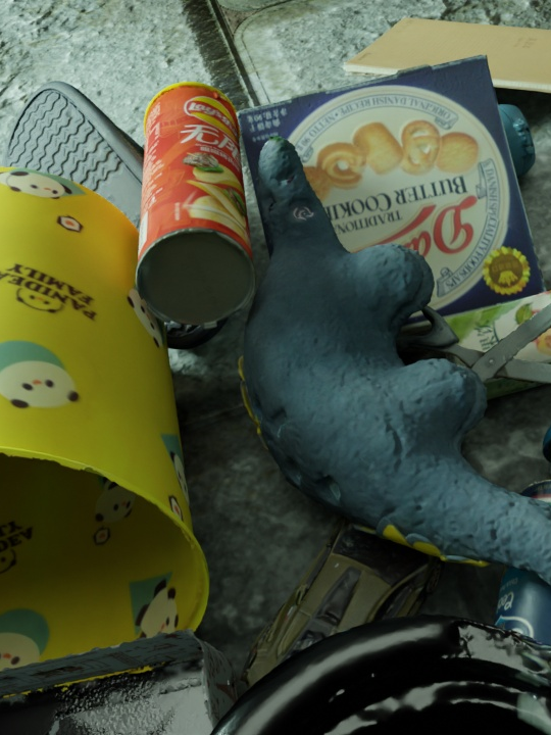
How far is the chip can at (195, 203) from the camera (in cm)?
61.7
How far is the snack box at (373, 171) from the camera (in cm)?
65.9
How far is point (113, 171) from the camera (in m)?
0.697
